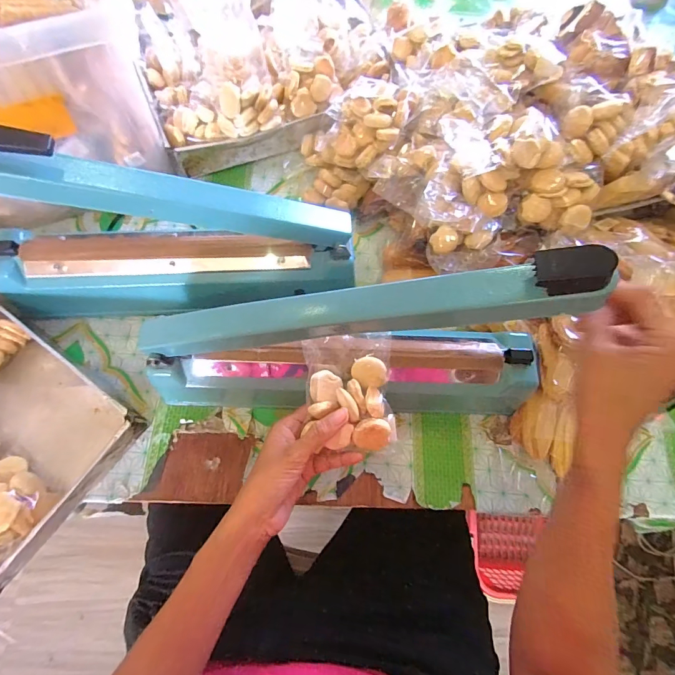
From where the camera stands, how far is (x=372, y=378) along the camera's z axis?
0.367 metres

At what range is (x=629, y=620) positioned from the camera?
2.931 feet

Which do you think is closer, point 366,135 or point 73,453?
point 73,453

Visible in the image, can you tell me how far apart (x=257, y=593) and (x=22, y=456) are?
1.001ft

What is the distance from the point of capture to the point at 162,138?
487mm

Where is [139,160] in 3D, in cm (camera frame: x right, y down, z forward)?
(-24.7, -22.1, 48.2)

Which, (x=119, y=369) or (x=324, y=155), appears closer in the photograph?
(x=119, y=369)

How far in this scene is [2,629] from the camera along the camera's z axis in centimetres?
88.7

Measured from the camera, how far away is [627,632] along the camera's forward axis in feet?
2.926

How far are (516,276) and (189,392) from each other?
356 mm

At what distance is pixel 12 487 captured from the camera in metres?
0.374

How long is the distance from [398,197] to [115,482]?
0.463 m

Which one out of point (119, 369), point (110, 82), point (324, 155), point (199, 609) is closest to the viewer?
point (199, 609)

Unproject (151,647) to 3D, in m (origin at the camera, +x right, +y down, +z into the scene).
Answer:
(-0.144, 0.240, 0.300)

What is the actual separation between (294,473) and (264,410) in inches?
4.73

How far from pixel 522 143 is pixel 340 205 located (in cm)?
22.3

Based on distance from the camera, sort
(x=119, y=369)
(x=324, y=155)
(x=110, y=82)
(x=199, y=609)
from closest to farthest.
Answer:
(x=199, y=609), (x=110, y=82), (x=119, y=369), (x=324, y=155)

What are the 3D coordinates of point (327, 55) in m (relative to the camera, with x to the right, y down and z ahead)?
(-0.013, -0.368, 0.506)

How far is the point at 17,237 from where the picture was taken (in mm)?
415

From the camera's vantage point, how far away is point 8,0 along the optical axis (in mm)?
344

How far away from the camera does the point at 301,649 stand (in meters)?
0.443

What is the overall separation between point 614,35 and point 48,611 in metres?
1.486

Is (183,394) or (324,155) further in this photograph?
(324,155)
